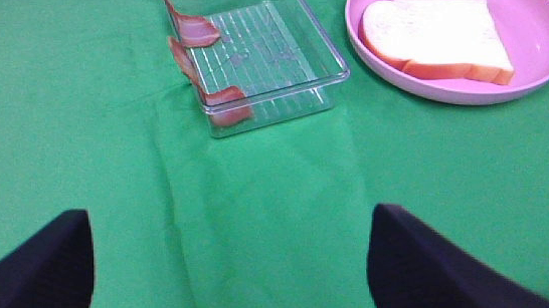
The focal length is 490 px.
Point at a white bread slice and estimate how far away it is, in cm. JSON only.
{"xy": [432, 38], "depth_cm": 48.3}
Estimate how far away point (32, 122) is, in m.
0.469
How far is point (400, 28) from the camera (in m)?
0.494
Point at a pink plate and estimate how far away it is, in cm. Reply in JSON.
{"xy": [519, 7], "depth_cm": 52.5}
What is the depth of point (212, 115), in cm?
43.2
